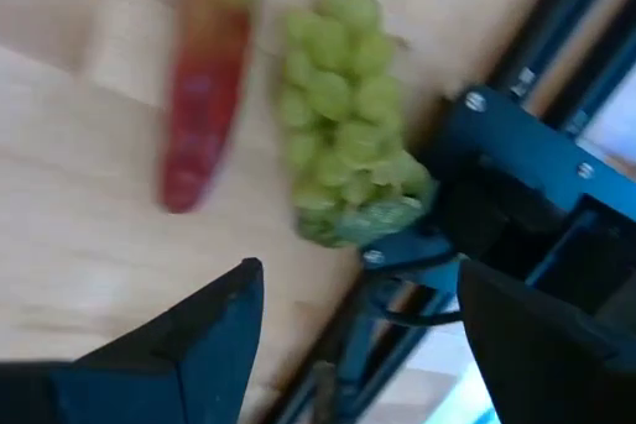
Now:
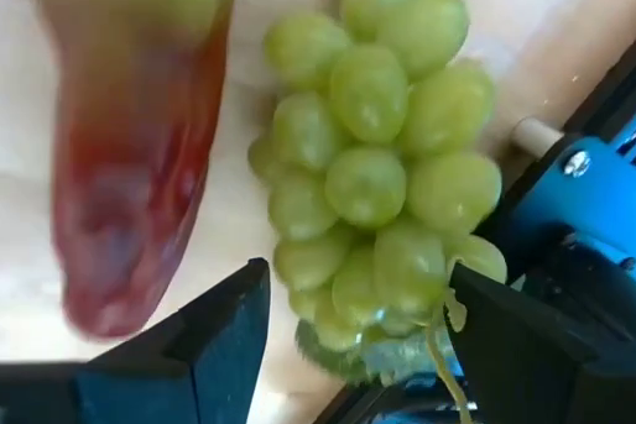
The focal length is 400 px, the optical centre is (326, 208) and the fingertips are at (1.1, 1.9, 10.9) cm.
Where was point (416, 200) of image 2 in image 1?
[357, 106]
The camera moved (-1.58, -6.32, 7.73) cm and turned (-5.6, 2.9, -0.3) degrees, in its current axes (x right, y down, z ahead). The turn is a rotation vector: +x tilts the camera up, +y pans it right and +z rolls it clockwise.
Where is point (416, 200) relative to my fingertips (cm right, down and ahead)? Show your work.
Match in image 1: (357, 106)
Lens distortion: small
Without the rotation = (357, 106) rotated by (5.6, -2.9, 0.3) degrees = (338, 64)
Disparity in y = 64 - 200 = -136 px
Pixels from centre = 64 - 208 = -144 px
Depth = (focal length * move down - pixels from centre * move ahead) / disparity = (400 * (-6.32) - (-144) * 7.73) / (-136) = (-2528 - (-1113.12)) / (-136) = -1414.88 / (-136) = 10.4 cm
Right of the camera = (x - centre x) * depth / focal length = (416 - 326) * 10.4 / 400 = 2.3 cm
Down from the camera = (y - centre y) * depth / focal length = (200 - 208) * 10.4 / 400 = -0.2 cm
From the fingertips = (right, down, depth) - fingertips = (2.3, -0.2, 10.4) - (1.1, 1.9, 10.9) = (1.2, -2.1, -0.5) cm
Is that point where the fingertips would close? no
